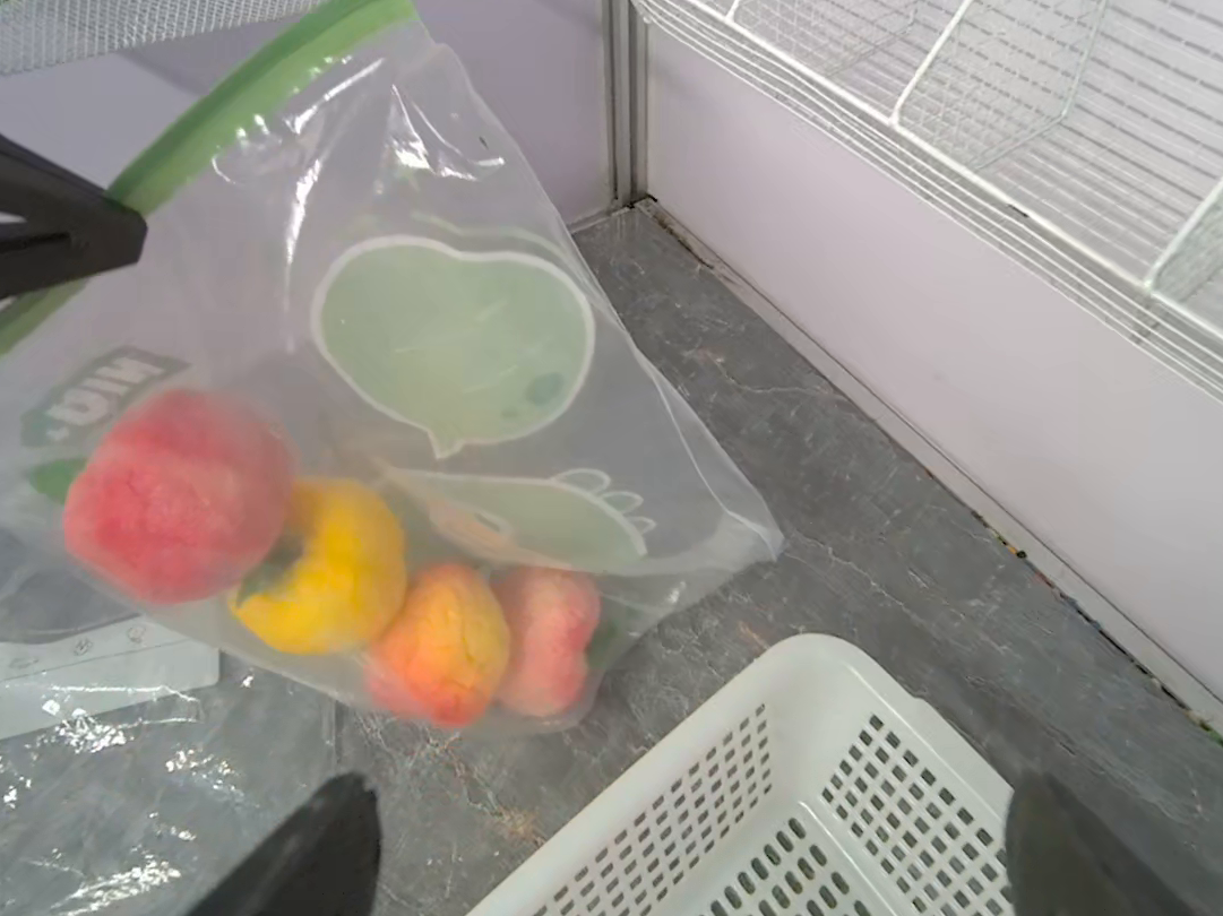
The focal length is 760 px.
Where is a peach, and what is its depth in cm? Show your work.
Position in the image: (174, 498)
Endpoints: (120, 588), (245, 411)
Size in pixels = √((245 - 120)² + (588 - 411)²) = 217 px
Actual size ≈ 7.3 cm
Depth = focal length × actual size / size in pixels = 760 × 7.3 / 217 = 25.6 cm
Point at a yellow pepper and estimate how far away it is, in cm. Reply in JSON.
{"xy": [327, 568], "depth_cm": 29.8}
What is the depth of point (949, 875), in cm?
36.1
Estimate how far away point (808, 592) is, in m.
0.516
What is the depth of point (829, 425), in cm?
61.3
